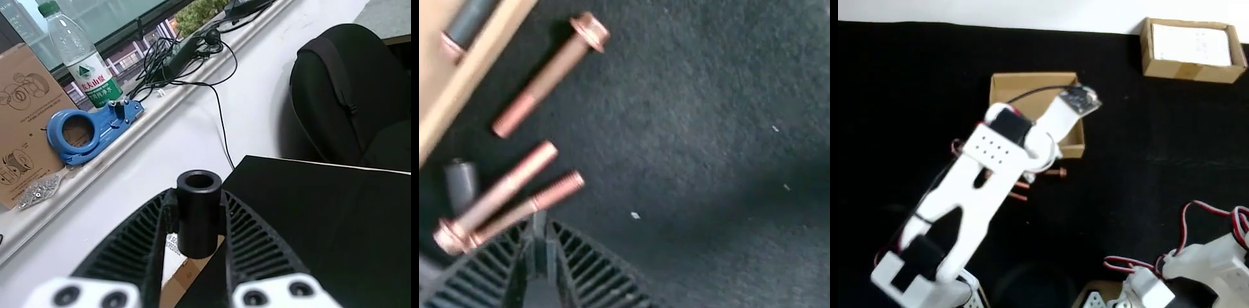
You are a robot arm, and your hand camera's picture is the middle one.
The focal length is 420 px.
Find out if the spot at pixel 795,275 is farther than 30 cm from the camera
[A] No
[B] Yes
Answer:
[A]
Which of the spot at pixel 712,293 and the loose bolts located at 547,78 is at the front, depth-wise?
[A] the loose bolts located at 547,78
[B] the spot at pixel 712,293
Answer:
[A]
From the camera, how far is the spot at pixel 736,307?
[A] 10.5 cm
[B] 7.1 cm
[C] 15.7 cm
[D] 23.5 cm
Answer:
[D]
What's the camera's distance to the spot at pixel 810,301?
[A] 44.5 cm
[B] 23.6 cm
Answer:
[B]
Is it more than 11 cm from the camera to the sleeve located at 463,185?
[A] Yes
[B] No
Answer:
[A]
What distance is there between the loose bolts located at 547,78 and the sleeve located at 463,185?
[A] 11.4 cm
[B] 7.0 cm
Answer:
[B]
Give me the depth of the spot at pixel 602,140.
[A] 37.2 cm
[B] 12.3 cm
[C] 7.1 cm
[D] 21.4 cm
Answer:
[D]
